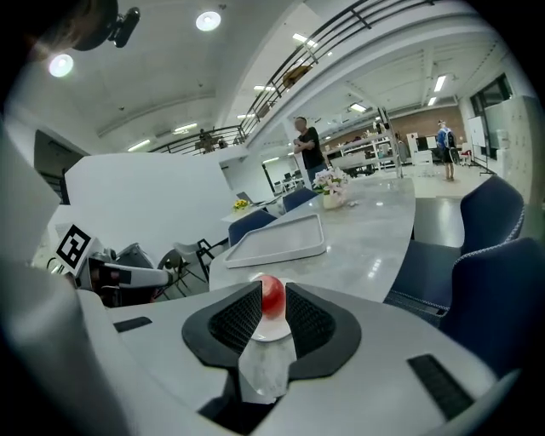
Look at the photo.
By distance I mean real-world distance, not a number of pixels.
1. how far apart point <365, 273> and point <276, 209>
A rough figure will do. Use a full sentence.
From point <365, 273> to point <276, 209> it is 6 feet.
2. I need to know: is point <276, 209> nearer the camera than point <240, 174> is? (yes/no)
yes
3. Which object, point <365, 273> or point <248, 163>, has more distance to the camera? Use a full sentence.
Of the two, point <365, 273> and point <248, 163>, the farther is point <248, 163>.
4. Nearer to camera: point <197, 130>, or point <197, 168>? Use a full sentence.
From the camera's viewpoint, the closer of point <197, 130> and point <197, 168> is point <197, 168>.
